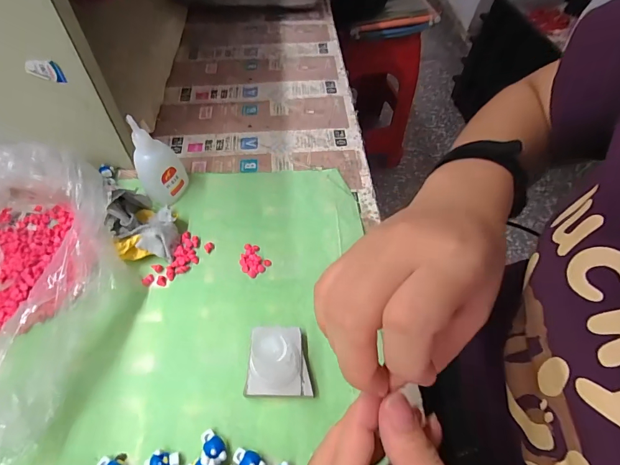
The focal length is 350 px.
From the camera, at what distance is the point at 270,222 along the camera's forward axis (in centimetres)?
34.6

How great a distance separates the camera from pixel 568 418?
18.5 cm

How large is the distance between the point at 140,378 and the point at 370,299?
207mm

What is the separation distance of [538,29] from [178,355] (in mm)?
1302

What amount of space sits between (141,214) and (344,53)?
765mm

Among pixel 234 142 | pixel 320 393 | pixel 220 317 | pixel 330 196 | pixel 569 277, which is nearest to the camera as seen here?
pixel 569 277

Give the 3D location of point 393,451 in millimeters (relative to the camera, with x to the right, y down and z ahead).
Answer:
(36, 95, 159)

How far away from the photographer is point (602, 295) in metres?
0.181

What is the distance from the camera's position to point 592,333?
179 millimetres

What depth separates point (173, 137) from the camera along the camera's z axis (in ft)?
1.326

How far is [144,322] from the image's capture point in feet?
0.930

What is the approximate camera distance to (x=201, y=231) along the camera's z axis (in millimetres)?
334

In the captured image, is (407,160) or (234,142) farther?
(407,160)

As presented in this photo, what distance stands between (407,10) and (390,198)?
0.553 metres

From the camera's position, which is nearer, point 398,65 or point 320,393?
point 320,393

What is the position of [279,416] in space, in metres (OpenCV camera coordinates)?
(-0.023, 0.132, 0.253)

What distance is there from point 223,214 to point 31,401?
21.0 centimetres

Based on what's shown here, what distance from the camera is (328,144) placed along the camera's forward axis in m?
0.406

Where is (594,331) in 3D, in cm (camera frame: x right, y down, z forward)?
(13.1, 4.6, 17.9)

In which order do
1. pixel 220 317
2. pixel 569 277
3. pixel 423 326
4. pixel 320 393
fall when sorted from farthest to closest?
pixel 220 317 → pixel 320 393 → pixel 569 277 → pixel 423 326

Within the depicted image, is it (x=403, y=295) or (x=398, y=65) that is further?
(x=398, y=65)

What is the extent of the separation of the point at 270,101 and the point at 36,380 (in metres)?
0.368

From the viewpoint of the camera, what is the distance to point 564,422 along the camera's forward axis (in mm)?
189
